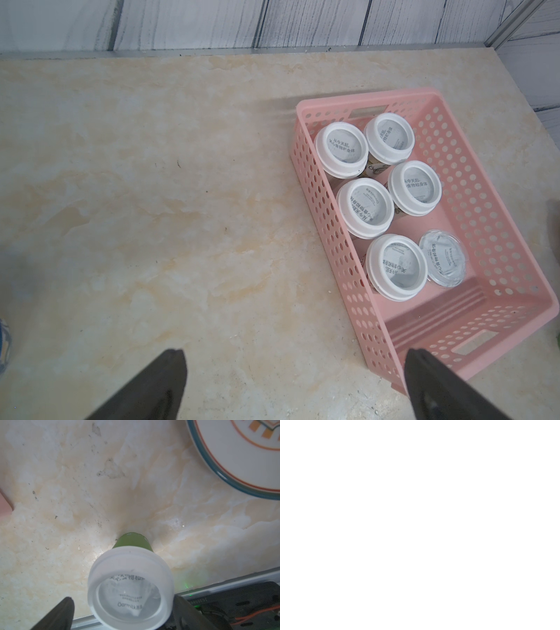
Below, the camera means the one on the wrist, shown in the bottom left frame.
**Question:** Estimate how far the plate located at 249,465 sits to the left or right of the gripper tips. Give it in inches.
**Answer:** Right by 4.2 in

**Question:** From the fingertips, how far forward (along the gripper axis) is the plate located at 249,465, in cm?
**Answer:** 5.3 cm

